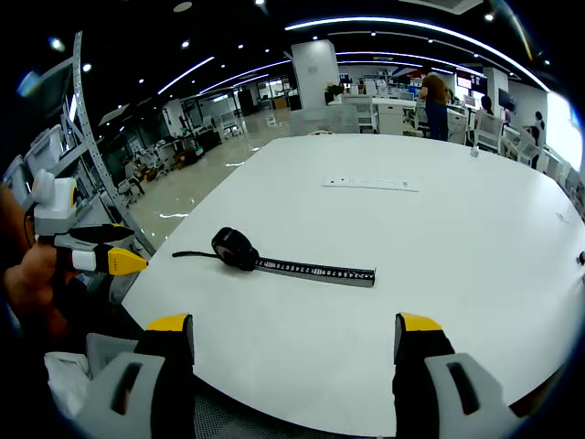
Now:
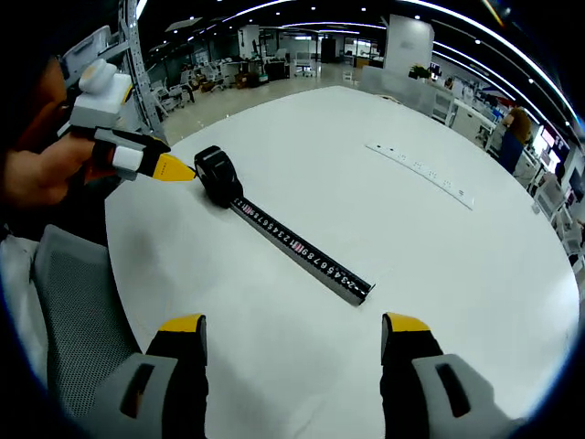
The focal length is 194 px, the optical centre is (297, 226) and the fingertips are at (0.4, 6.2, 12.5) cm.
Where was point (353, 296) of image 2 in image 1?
[366, 281]
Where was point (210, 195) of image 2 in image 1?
[237, 265]
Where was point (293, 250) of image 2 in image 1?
[316, 274]
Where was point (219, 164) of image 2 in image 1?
[237, 239]
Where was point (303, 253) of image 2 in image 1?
[323, 273]
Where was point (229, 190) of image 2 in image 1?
[251, 257]
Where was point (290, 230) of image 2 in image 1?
[307, 264]
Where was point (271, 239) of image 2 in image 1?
[297, 275]
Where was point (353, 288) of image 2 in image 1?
[364, 277]
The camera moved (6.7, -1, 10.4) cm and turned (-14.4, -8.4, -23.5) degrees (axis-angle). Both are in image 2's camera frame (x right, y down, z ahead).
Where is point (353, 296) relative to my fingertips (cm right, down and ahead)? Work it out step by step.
Match in image 1: (366, 281)
Lens distortion: too large to triangulate
Estimated depth ~ 20.0 cm
Right of the camera ~ 6.3 cm
Down from the camera ~ 7.8 cm
From the fingertips = (right, down, depth) - fingertips = (6.3, 7.8, 20.0) - (0.4, 6.2, 12.5) = (5.9, 1.6, 7.5) cm
Would closing now pinch that exact spot? no
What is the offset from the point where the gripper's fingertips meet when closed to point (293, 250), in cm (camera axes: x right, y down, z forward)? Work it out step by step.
Match in image 1: (316, 274)
Lens distortion: small
With the camera's turn undone = (316, 274) rotated by (14.4, 8.4, 23.5) degrees = (333, 235)
Parallax in x = 333 - 293 = 40 px
Pixels from centre = 333 - 297 = 36 px
Depth = (focal length * move right - pixels from centre * move ahead) / parallax = (194 * 6.7 - 36 * 10.4) / 40 = (1299.8 - 374.4) / 40 = 925.4 / 40 = 23.1 cm
Right of the camera = (x - centre x) * depth / focal length = (293 - 297) * 23.1 / 194 = -0.5 cm
Down from the camera = (y - centre y) * depth / focal length = (250 - 226) * 23.1 / 194 = 2.9 cm
From the fingertips = (right, down, depth) - fingertips = (-0.5, 2.9, 23.1) - (0.4, 6.2, 12.5) = (-0.9, -3.3, 10.6) cm
Would closing now pinch that exact spot? no
